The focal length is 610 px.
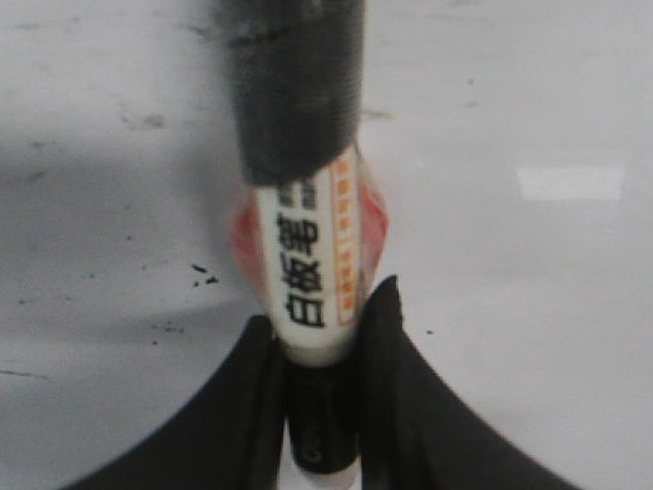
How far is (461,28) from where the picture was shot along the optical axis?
0.317ft

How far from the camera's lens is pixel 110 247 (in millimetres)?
129

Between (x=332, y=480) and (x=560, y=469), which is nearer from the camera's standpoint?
(x=332, y=480)

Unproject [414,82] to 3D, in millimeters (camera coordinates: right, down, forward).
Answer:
(15, -28, 103)

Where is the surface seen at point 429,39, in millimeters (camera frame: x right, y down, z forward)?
(17, -33, 98)

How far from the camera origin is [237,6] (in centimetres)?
7.6

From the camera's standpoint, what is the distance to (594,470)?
7.84 inches

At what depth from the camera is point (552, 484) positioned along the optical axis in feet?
0.220

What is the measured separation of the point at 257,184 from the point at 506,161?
5.0cm

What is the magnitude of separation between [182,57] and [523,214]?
7.2 cm

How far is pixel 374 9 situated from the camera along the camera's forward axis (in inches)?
3.73

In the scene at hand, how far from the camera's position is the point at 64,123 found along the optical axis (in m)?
0.108

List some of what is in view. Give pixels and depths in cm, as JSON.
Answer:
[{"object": "marker", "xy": [311, 262], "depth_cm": 9.5}]

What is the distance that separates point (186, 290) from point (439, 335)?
0.201ft

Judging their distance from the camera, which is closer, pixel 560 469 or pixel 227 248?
pixel 227 248

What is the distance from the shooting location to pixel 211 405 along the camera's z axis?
0.083 meters

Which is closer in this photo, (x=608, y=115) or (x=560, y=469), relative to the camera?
(x=608, y=115)

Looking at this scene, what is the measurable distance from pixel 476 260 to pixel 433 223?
0.58 inches
